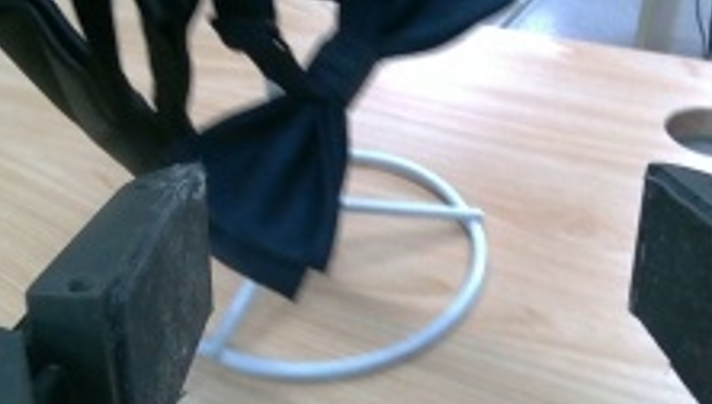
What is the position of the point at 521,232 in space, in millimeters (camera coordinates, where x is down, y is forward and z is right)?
(13, 296, 70)

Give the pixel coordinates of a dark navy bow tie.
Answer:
(309, 152)

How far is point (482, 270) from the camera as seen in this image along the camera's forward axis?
0.896 feet

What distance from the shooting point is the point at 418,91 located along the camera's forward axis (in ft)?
1.31

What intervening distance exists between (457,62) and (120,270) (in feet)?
1.24

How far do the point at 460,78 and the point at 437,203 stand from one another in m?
0.12

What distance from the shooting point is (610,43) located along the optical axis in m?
1.89

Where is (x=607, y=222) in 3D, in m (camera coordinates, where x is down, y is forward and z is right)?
(0.009, 0.298, 0.108)

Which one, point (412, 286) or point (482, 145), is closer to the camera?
point (412, 286)

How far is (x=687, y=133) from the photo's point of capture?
1.158 ft

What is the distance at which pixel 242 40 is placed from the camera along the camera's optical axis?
17.1 centimetres

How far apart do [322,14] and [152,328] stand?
44.6 cm

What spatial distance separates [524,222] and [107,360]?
0.823 feet

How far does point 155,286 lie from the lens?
3.17 inches

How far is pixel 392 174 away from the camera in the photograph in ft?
1.10

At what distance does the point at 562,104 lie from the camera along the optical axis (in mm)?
381

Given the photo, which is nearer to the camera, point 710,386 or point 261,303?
point 710,386

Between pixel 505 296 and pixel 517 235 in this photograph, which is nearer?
pixel 505 296
